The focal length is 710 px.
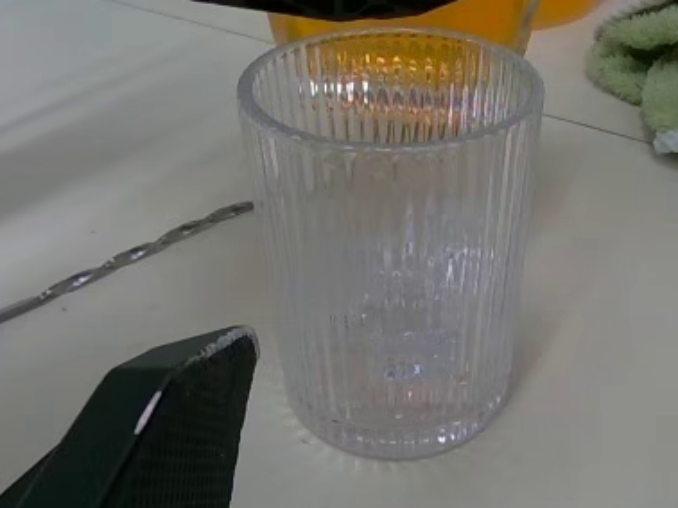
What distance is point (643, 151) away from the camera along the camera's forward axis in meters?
0.309

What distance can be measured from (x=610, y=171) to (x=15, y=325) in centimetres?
23.9

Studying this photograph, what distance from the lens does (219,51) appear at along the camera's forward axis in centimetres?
42.4

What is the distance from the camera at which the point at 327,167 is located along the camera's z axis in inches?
5.44

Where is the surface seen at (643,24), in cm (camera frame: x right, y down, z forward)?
(14.4, -10.9, 32.0)

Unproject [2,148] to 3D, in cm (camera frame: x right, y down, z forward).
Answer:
(-15.1, -4.8, 33.8)

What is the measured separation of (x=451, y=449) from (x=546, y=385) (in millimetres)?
38

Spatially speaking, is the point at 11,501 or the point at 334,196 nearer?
the point at 11,501

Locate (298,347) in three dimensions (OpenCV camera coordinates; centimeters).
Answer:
(-1.0, 2.3, 17.6)

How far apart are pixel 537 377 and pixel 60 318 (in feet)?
0.510

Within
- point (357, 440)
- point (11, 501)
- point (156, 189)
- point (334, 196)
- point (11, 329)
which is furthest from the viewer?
point (156, 189)

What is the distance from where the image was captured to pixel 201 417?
3.24 inches

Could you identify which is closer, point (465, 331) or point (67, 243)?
point (465, 331)

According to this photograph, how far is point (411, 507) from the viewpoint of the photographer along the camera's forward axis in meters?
0.173

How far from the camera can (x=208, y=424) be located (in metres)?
0.084

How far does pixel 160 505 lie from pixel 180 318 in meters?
0.170

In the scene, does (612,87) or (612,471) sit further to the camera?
(612,87)

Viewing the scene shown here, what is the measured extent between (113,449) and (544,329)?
177 mm

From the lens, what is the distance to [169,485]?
73 millimetres

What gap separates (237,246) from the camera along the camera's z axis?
0.874ft

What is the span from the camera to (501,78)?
170 mm

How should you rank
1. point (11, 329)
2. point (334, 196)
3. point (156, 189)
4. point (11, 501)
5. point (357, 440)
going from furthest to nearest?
point (156, 189) → point (11, 329) → point (357, 440) → point (334, 196) → point (11, 501)

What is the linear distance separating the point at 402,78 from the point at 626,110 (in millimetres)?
205
